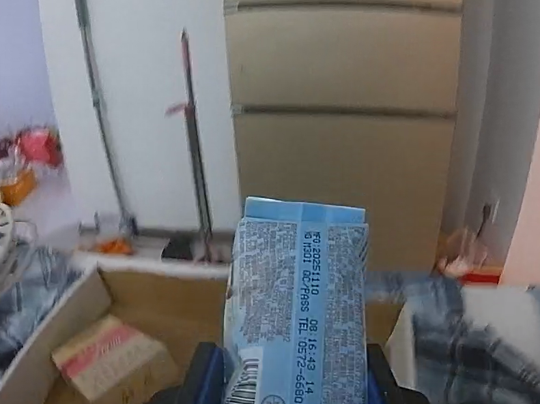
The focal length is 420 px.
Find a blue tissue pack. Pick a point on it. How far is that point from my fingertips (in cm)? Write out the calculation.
Where the fingertips would meet: pixel (287, 362), depth ≈ 12.9 cm
Blue tissue pack: pixel (296, 330), depth ≈ 10.8 cm
Ahead = object depth - fingertip depth = 10.8 - 12.9 = -2.1 cm
Right of the fingertips ≈ 0.2 cm
Down from the fingertips ≈ -1.5 cm
Distance = √(ahead² + right² + down²) = √((-2.1)² + 0.2² + (-1.5)²) = 2.6 cm
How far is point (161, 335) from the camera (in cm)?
30.3
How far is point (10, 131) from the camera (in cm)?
260.0
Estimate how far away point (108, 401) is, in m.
0.204
